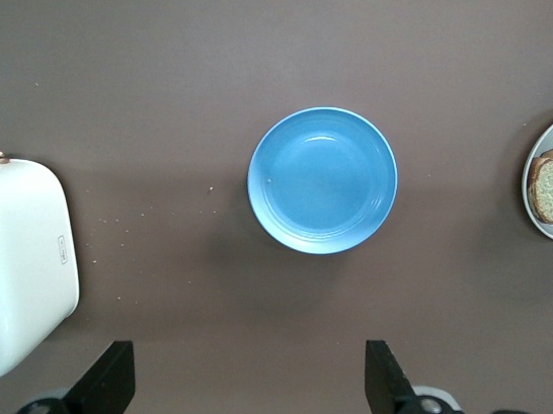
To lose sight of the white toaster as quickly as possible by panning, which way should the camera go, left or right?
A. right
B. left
A. right
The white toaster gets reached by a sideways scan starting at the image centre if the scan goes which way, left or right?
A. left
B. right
A. left
